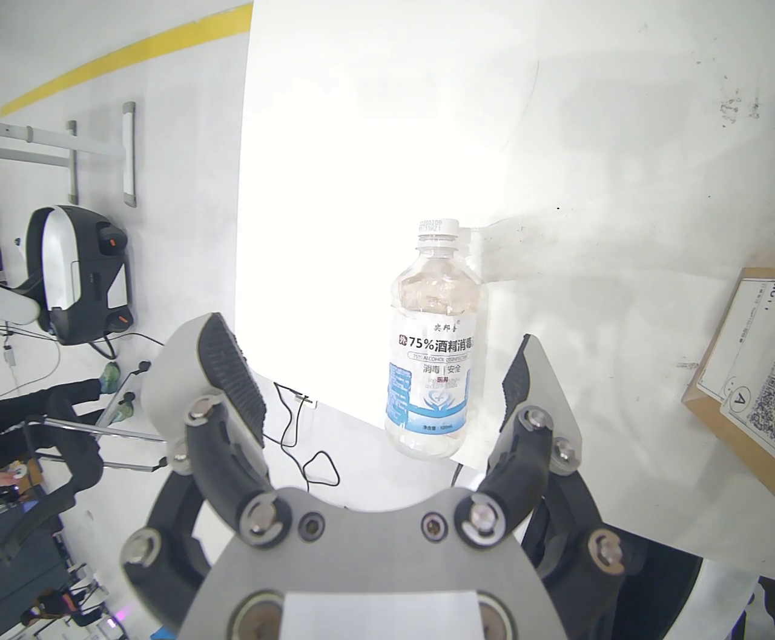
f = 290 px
[request] teleop here, will the label at 432,347 fit between the pads at 1.7 inches open? Reply YES or NO.
[reply] NO
[request] Measure the label at 432,347 for me, longest side. A rough figure will do. Don't use digits.
[reply] Four inches
[request] From this vantage point, how far off is the bottle? A rough figure will do. Don't use digits.
[reply] Eight inches
